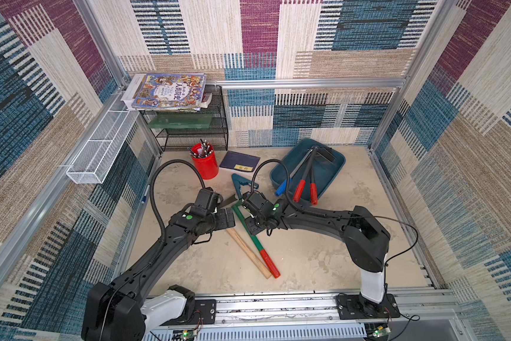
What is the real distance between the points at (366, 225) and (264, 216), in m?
0.28
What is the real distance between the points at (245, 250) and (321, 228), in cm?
41.4
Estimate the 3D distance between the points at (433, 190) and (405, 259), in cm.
28.5
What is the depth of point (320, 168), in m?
1.14
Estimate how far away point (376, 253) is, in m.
0.50
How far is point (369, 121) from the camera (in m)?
1.16
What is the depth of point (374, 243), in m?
0.51
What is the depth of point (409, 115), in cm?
97.9
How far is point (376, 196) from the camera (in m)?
1.04
